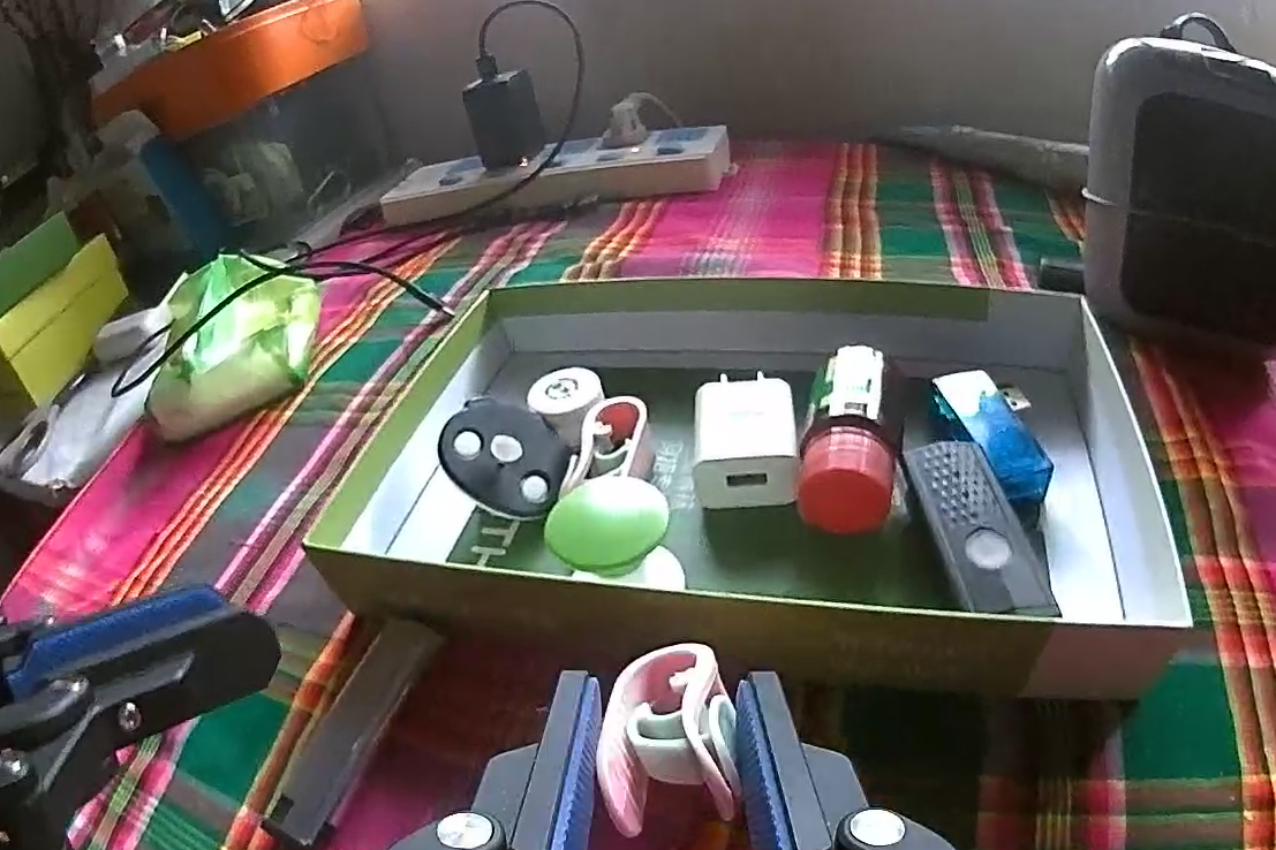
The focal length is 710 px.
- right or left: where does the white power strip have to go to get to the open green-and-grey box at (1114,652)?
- right
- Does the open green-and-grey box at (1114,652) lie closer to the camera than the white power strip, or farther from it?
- closer
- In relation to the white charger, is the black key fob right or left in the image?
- left
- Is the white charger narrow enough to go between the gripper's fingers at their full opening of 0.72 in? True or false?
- false
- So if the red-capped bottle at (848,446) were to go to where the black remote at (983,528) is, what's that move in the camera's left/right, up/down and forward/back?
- 1.3 in right, 0.9 in down, 0.8 in back
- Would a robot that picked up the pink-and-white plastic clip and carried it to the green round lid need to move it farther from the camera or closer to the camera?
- farther
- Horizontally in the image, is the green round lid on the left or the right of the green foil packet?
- right
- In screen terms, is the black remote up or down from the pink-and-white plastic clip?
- up
